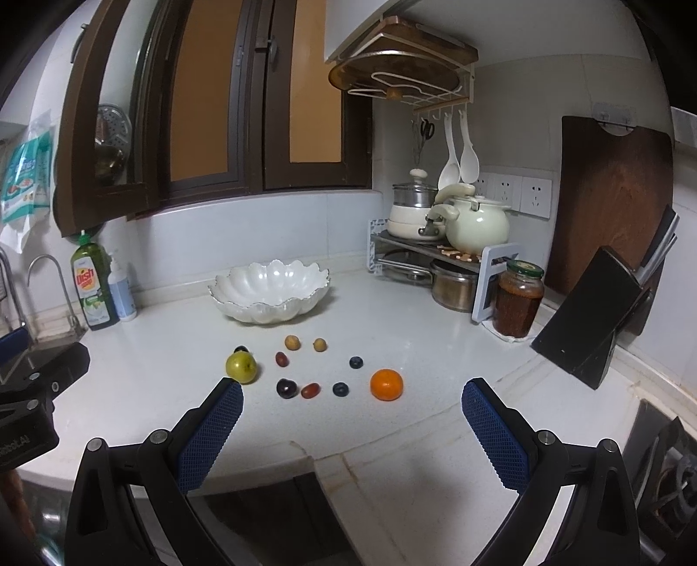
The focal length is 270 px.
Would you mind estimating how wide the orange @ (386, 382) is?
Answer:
44 millimeters
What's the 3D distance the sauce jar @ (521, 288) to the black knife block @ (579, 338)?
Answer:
153 millimeters
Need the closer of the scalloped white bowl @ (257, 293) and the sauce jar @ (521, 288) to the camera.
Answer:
the sauce jar
